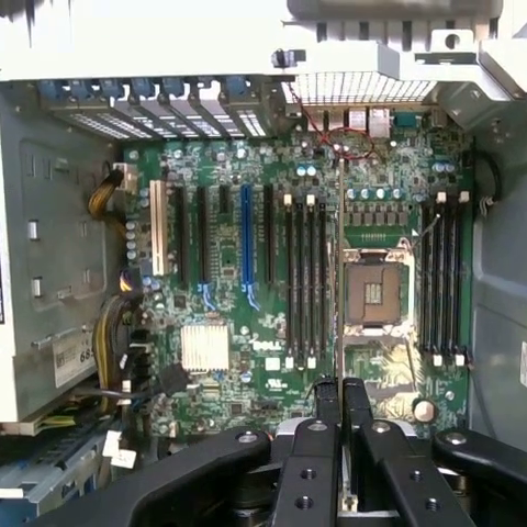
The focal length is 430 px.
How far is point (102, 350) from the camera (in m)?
0.331
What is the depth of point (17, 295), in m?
0.269
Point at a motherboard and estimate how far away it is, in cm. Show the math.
Position in the image: (299, 258)
Endpoints: (129, 279), (469, 273)
Apparent size = √((469 − 129)² + (279 − 273)²) = 340 px
Real size ≈ 31.1 cm
Distance = focal length × real size ÷ apparent size = 430 × 31.1 ÷ 340 = 39.3 cm
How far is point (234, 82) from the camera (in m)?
0.270
